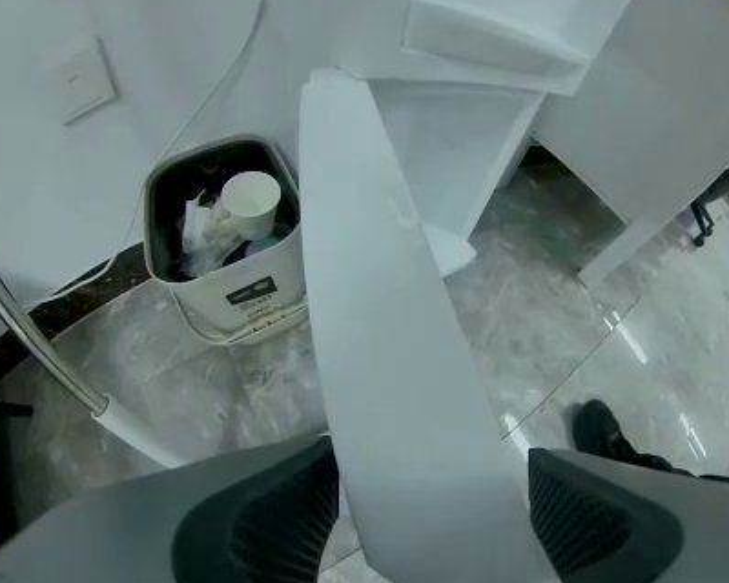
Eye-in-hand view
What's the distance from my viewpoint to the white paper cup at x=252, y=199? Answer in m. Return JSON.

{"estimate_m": 0.368}

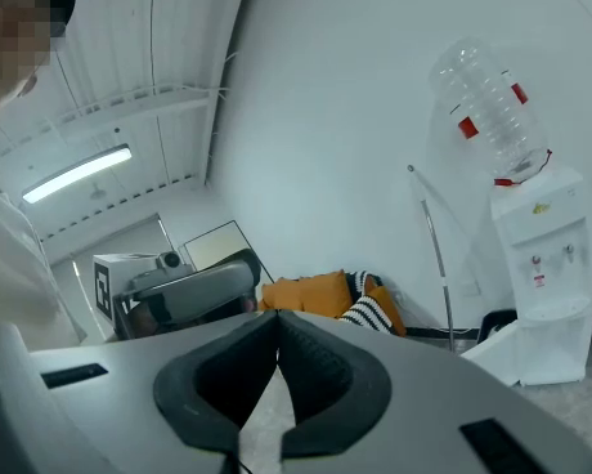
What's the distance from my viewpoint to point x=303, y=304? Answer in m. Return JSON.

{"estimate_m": 1.586}

